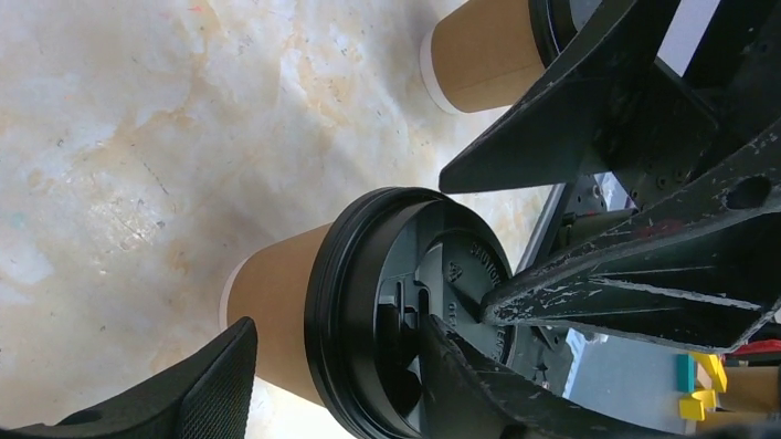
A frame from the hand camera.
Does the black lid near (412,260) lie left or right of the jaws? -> right
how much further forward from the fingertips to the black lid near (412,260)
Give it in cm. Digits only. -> 1.3
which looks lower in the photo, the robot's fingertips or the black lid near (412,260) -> the robot's fingertips
